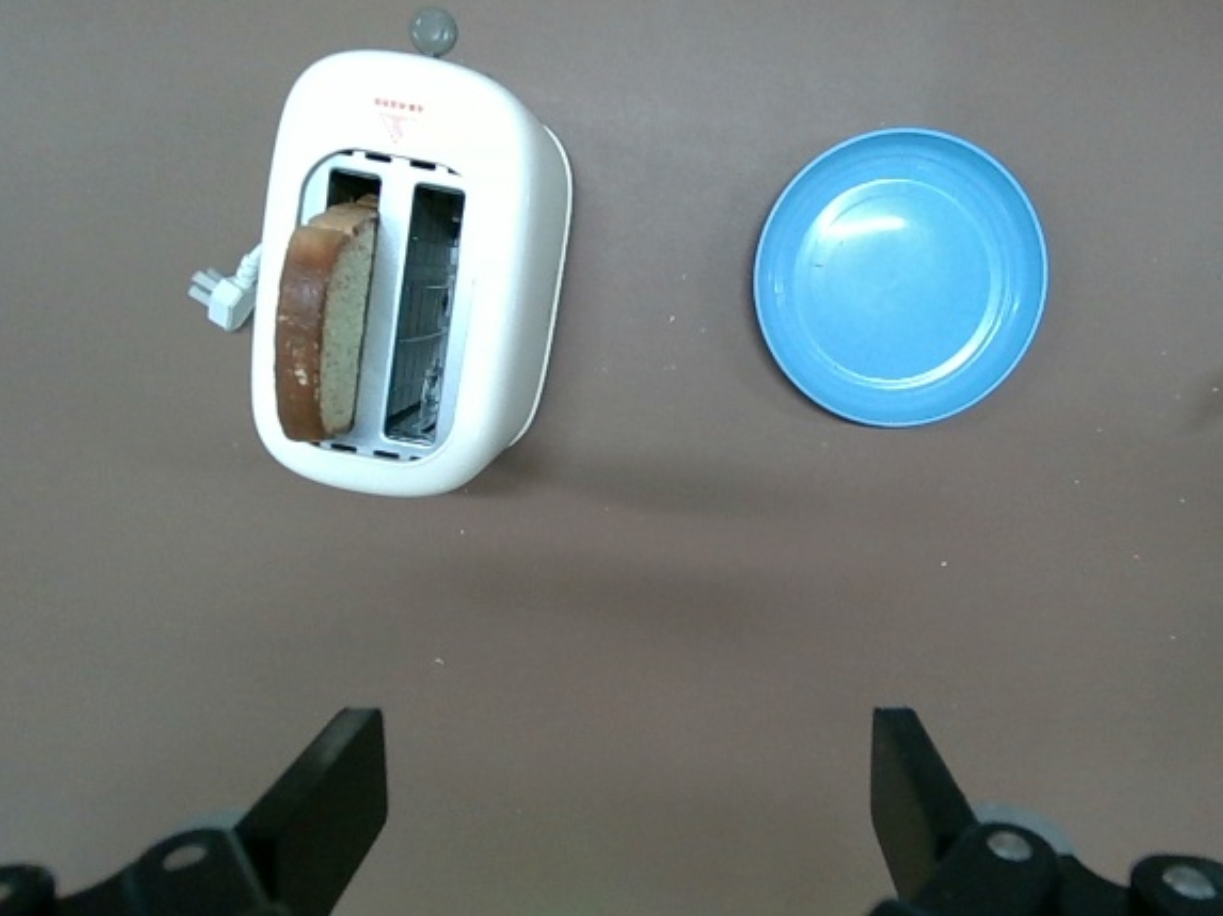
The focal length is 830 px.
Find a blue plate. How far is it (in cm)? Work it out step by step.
Pixel: (899, 278)
Edges: (794, 384), (1007, 171)
Size in pixels = sqrt((1007 - 794)^2 + (384 - 171)^2) = 301 px
Real size ≈ 19.8 cm
Depth = focal length * real size / size in pixels = 830 * 19.8 / 301 = 54.6 cm
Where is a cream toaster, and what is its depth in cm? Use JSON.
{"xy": [413, 278], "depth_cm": 42.7}
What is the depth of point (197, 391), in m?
0.57
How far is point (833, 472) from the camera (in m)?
0.60
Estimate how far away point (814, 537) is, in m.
0.60
